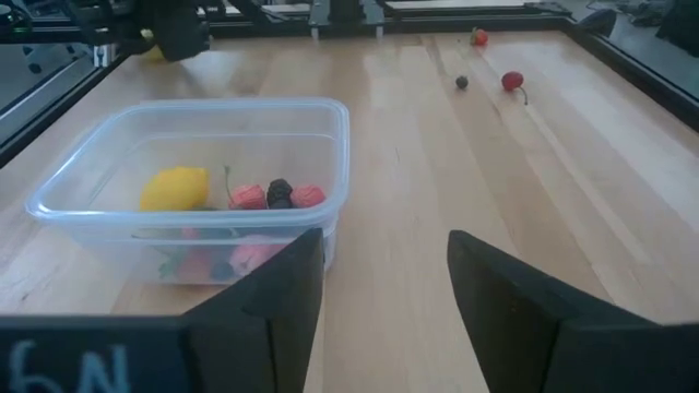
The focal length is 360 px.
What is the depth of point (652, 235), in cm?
26.1
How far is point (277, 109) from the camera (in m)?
0.258
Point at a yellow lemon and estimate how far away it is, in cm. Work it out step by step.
Position in the image: (175, 188)
Edge pixels: (143, 188), (208, 188)
Size in the image = 208 - 143 = 65 px
True size: about 4.7 cm
Distance from the camera = focal length * true size / size in the image = 360 * 4.7 / 65 = 26.0 cm
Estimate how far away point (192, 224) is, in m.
0.174
